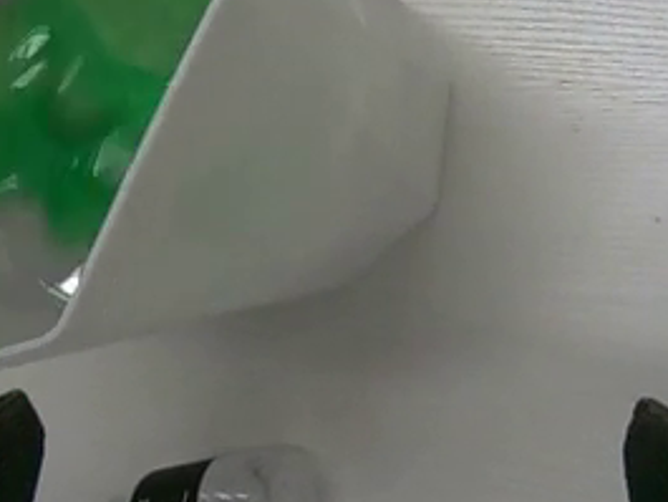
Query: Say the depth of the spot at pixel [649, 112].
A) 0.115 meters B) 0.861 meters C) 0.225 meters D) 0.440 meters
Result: D)
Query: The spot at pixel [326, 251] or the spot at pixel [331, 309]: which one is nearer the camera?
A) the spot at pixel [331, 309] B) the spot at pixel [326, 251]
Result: B)
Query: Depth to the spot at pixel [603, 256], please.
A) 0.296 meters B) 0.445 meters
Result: B)
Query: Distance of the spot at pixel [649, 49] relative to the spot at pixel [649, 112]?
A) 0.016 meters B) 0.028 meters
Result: B)
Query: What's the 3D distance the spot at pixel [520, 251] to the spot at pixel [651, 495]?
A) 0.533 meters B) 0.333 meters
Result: B)
